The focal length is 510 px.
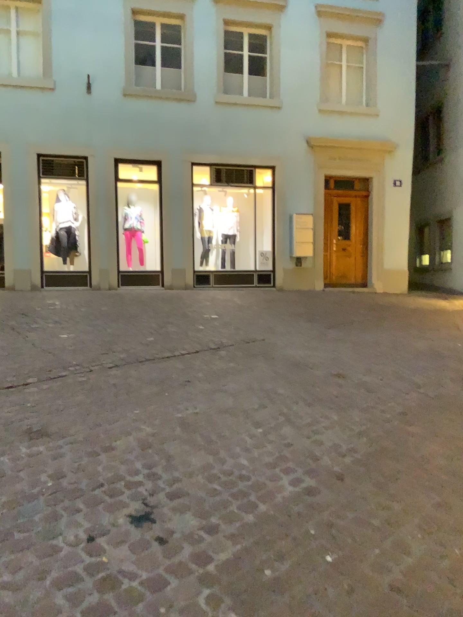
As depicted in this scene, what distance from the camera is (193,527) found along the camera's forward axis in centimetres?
211

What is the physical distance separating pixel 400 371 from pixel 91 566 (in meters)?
3.34

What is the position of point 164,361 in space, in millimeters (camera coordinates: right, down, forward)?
(-593, 533, 4531)

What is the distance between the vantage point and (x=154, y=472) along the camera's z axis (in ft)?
8.34

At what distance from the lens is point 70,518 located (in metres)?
2.14

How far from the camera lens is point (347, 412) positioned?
3.47 metres

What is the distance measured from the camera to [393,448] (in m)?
2.92

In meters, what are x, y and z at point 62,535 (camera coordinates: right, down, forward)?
(-0.67, 0.93, 2.02)

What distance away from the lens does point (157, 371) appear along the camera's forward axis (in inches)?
167

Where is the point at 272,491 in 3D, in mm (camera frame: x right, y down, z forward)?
(199, 901, 2412)

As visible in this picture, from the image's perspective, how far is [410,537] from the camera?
207 centimetres

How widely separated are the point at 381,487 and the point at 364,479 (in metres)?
0.09

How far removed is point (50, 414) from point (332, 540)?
199 centimetres

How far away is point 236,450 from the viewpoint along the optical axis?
283cm

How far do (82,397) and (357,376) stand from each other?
224 cm

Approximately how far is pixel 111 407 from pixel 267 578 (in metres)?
1.87

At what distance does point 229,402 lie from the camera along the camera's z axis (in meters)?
3.58
